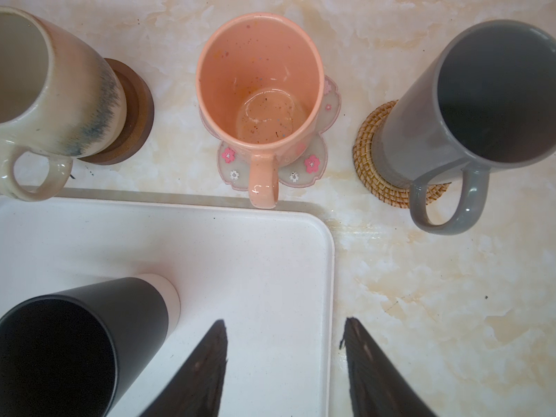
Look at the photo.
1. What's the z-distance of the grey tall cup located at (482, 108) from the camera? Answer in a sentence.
From the viewpoint of this photo, the grey tall cup located at (482, 108) is 17.5 centimeters away.
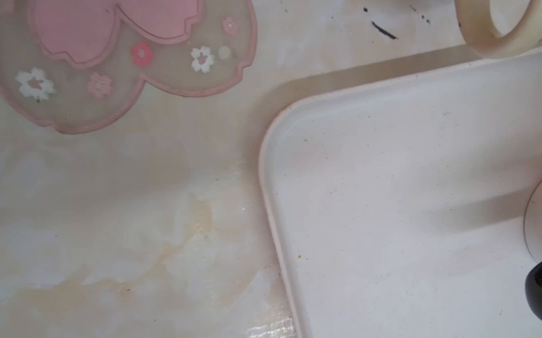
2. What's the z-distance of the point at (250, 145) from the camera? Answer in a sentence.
From the viewpoint of this photo, the point at (250, 145) is 18.5 centimeters away.
